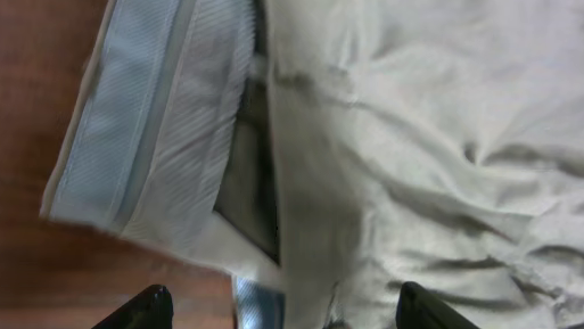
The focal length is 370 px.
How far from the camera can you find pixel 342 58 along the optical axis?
0.152 meters

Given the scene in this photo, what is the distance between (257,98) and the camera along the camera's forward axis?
0.137 metres

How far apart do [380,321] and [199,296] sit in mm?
78

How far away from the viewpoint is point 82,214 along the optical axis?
4.05 inches

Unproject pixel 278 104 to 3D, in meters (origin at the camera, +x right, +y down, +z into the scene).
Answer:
(-0.005, -0.023, 0.140)

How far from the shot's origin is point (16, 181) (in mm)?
107

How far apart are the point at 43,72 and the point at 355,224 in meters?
0.124

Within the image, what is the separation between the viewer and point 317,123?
14.7 centimetres

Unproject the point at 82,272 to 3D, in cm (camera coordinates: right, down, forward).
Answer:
(-6.6, 3.4, 11.2)

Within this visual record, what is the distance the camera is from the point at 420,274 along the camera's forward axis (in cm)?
16.8

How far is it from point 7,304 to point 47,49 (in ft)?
0.257

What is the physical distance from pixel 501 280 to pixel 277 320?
0.410 ft

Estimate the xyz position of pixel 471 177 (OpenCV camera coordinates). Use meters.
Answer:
(0.087, 0.006, 0.182)

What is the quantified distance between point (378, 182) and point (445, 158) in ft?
0.130

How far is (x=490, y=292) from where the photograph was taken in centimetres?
18.7

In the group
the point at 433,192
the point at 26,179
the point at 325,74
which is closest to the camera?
the point at 26,179

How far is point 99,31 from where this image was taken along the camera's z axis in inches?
4.49

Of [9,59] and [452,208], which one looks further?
[452,208]

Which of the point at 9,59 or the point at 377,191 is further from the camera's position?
the point at 377,191

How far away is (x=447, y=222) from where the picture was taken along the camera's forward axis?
0.176 meters

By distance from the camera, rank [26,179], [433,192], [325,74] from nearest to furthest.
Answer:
1. [26,179]
2. [325,74]
3. [433,192]

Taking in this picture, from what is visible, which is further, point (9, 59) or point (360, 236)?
point (360, 236)
